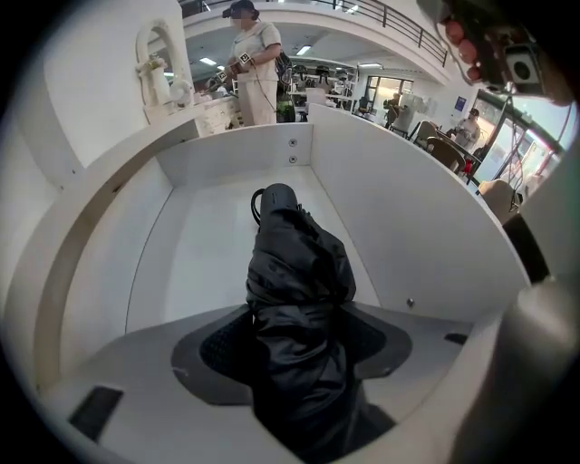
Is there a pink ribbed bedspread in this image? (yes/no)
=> no
How far is the umbrella at [299, 272] away from the spot at [381, 202]? Measure in centimeters. No need to be exact.
=> ~9 centimetres
